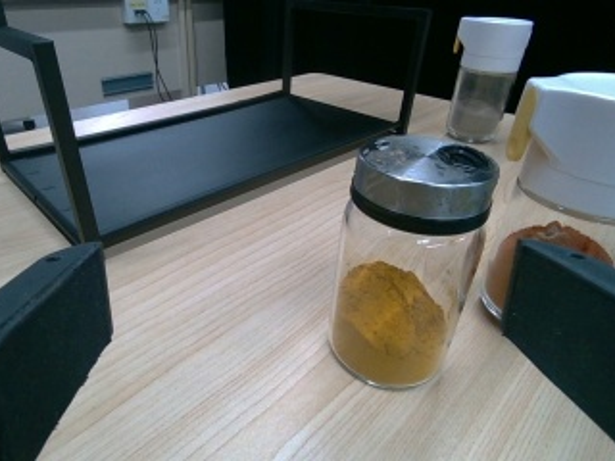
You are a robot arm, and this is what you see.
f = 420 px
the metal-lidded spice jar width, estimated: 0.059 meters
farther one between the metal-lidded spice jar and the white-capped shaker at pixel (x=494, y=37): the white-capped shaker
the metal-lidded spice jar real-world length: 0.123 meters
